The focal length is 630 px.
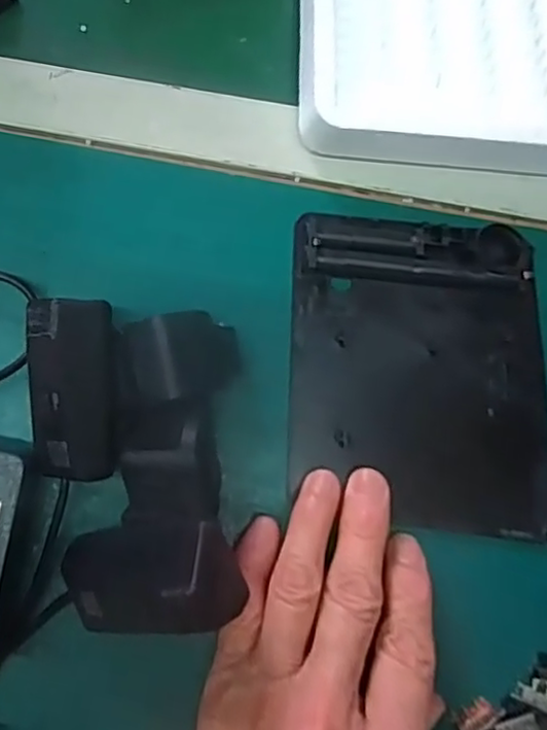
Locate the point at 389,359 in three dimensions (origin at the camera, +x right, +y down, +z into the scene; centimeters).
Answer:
(4.7, -0.9, 31.5)

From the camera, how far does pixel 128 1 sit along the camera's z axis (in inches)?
12.13

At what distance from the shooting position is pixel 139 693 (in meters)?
0.297

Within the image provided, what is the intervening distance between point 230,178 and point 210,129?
0.092 ft

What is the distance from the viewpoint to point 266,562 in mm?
285

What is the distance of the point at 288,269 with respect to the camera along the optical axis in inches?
12.17

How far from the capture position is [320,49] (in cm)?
28.6

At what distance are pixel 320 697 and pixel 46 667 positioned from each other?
4.28 inches

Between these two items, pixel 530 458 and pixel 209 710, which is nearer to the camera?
pixel 209 710

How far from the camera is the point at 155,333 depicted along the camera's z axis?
271 millimetres

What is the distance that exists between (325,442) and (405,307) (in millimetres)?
73

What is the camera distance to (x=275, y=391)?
30.6cm

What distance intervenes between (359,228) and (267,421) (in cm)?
9.8

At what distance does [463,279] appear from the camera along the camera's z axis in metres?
0.313

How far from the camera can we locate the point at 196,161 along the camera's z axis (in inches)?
12.01

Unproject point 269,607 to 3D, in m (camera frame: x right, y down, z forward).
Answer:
(-0.007, 0.085, 0.276)

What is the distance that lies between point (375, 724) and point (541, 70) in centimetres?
28.6

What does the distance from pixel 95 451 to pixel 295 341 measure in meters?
0.106

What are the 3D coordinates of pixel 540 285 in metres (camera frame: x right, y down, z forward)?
(0.119, -0.045, 0.334)
